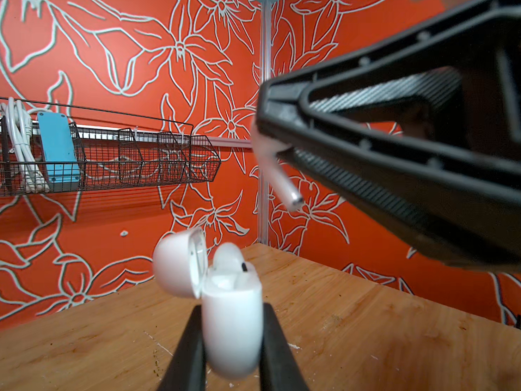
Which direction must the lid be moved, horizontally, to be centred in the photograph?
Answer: right
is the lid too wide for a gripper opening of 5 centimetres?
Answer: Nope.
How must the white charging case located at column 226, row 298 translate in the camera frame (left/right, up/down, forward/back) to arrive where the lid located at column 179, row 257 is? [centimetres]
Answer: 1.7 to the left, then 0.8 up, then 1.1 forward
